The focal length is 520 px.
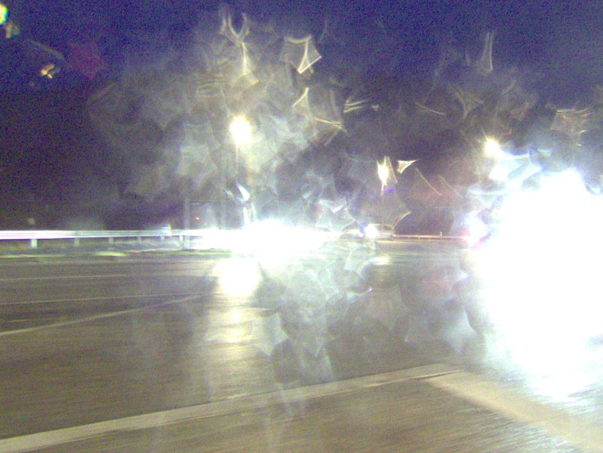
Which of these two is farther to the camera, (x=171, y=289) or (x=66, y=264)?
(x=66, y=264)

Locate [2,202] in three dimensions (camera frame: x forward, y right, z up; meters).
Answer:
(25.39, -14.30, 1.14)

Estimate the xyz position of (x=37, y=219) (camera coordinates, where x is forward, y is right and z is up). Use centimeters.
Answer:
(2534, -1265, 32)

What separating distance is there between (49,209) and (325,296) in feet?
83.9

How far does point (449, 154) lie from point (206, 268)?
25.0 m

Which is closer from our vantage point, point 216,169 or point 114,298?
point 114,298

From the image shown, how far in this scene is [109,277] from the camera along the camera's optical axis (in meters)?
10.9

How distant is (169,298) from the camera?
332 inches

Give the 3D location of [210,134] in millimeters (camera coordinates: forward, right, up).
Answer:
(18815, -3270, 3188)

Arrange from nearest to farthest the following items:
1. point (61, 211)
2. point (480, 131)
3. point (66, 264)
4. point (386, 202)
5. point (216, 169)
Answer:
point (66, 264)
point (216, 169)
point (386, 202)
point (61, 211)
point (480, 131)

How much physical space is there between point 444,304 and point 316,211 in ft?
177

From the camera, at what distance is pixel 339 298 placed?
8.67 m

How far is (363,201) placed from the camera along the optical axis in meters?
24.3

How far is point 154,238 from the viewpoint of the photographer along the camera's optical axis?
28.3 metres

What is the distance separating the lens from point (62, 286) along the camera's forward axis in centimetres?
946

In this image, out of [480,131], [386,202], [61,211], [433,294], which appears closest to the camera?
[433,294]

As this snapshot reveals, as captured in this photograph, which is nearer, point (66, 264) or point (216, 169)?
point (66, 264)

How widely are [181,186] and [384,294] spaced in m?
11.5

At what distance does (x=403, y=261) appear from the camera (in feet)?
50.7

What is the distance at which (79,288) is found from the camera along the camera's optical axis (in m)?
9.23

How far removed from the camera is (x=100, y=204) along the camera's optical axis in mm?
32897

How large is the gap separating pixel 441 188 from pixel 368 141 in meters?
11.5

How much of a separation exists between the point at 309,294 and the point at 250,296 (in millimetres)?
1040
